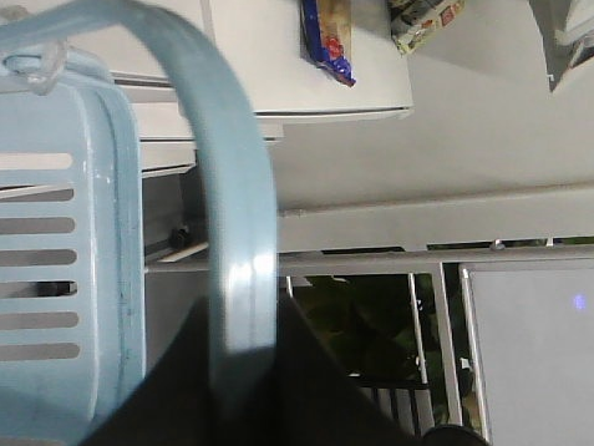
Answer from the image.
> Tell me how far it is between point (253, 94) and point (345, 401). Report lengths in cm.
The segment joining point (253, 94) and point (345, 401) has a length of 54.2 centimeters.
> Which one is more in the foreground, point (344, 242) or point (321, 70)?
Comparing how far point (344, 242) and point (321, 70) are from the camera, the nearer is point (321, 70).
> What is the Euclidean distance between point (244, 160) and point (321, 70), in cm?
Point (244, 160) and point (321, 70) sit about 71.2 centimeters from each other.
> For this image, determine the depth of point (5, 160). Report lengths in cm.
The camera is separated from point (5, 160) by 29.5 centimeters.
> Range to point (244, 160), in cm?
From the viewpoint of this photo, point (244, 160) is 9.2 centimeters away.
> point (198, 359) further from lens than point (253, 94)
No.
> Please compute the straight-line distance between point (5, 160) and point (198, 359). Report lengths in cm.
The direct distance between point (5, 160) and point (198, 359) works out to 24.1 centimeters.
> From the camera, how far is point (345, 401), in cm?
From the lens, point (345, 401) is about 8.7 centimeters away.
